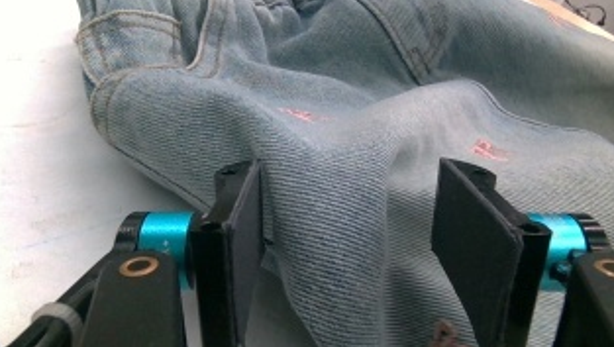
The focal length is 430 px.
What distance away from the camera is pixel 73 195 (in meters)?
0.159

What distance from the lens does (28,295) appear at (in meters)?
0.129

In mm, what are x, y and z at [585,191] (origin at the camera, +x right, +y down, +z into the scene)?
(95, 6, 143)

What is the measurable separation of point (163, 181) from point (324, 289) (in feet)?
0.237

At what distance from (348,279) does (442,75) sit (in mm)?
162

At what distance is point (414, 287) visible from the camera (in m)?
0.104

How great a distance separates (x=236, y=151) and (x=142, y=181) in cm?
6.7

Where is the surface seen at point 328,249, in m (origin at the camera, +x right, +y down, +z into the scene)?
(0.005, 0.017, 0.096)

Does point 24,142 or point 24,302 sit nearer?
point 24,302

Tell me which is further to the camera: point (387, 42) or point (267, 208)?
point (387, 42)

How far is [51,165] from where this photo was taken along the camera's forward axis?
16.6 centimetres

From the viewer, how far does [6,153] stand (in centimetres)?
16.5

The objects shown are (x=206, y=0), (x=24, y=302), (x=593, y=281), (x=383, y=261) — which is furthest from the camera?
(x=206, y=0)

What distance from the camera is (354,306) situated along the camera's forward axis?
0.094m

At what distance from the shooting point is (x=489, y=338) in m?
0.075

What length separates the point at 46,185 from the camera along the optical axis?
15.9 cm

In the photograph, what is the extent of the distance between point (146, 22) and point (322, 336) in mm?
146
